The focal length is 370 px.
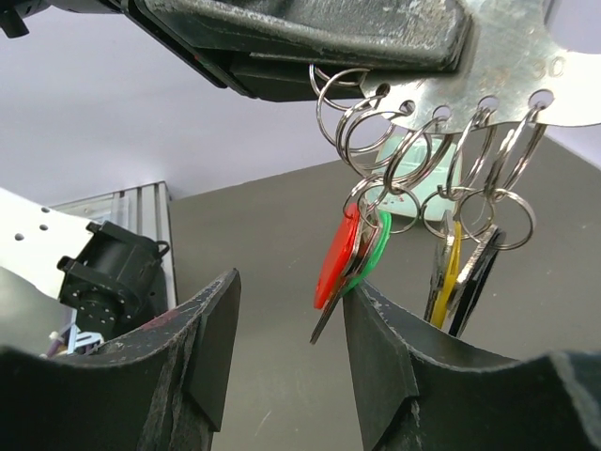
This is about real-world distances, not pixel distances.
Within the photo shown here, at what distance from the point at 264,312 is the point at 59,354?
24.3 centimetres

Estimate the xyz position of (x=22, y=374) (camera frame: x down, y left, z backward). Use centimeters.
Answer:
(1.4, 2.8, -3.6)

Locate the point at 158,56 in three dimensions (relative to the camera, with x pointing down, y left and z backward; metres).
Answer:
(-0.247, 0.205, -0.525)

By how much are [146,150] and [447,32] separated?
617 mm

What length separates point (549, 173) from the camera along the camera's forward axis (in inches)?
24.18

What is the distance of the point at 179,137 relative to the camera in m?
0.62

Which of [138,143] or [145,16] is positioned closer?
[145,16]

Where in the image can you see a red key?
(336, 254)

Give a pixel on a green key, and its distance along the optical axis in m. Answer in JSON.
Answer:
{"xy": [373, 246], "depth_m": 0.111}

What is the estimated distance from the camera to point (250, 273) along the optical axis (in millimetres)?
498

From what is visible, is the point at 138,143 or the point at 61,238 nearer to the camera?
the point at 61,238

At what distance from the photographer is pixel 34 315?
46.4cm

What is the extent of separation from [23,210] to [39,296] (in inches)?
8.86

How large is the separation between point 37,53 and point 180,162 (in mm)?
244

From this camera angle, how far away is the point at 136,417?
0.184ft

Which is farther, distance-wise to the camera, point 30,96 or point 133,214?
point 133,214

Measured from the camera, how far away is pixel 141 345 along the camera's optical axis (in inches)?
2.99

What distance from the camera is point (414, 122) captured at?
0.09 metres

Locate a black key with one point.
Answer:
(475, 274)

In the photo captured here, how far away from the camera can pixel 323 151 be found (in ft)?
2.36

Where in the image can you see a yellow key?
[449,282]
